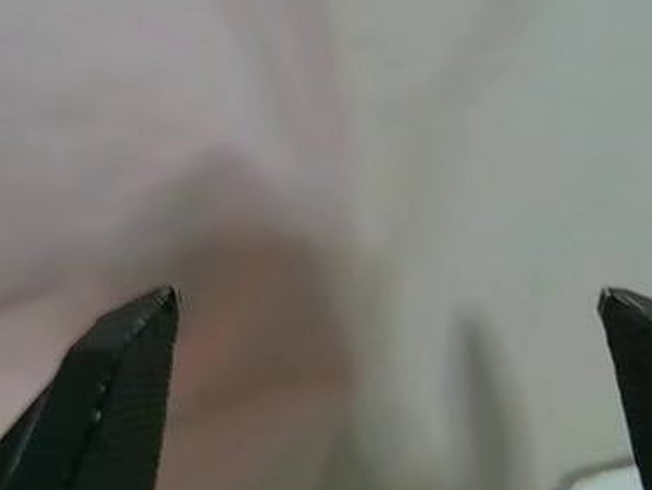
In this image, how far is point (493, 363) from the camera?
19.4 cm

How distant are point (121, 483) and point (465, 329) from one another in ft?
0.422

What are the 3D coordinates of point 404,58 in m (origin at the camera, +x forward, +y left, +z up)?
(0.230, -0.026, 0.061)

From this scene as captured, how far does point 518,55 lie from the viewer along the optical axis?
0.792 feet

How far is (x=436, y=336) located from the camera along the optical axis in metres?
0.194

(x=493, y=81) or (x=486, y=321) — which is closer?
(x=486, y=321)

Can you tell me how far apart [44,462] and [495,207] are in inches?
6.47

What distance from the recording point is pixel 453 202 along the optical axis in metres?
0.211

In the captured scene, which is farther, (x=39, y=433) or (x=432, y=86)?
(x=432, y=86)

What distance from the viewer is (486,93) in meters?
0.232

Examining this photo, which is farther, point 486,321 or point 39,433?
point 486,321

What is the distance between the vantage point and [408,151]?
0.216 m

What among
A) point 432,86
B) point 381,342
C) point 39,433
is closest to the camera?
point 39,433

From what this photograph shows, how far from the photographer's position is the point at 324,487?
17.5 cm

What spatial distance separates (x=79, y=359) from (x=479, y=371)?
0.428 feet

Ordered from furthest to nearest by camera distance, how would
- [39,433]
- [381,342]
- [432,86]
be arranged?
[432,86] > [381,342] > [39,433]

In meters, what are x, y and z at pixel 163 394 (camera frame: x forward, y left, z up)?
(0.104, 0.024, -0.022)

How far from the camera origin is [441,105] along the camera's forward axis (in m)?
0.227

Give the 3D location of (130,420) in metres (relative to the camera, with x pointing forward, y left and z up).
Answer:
(0.087, 0.024, -0.021)

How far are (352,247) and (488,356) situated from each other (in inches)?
1.86

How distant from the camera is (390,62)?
0.227m

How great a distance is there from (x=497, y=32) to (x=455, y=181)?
6.5cm
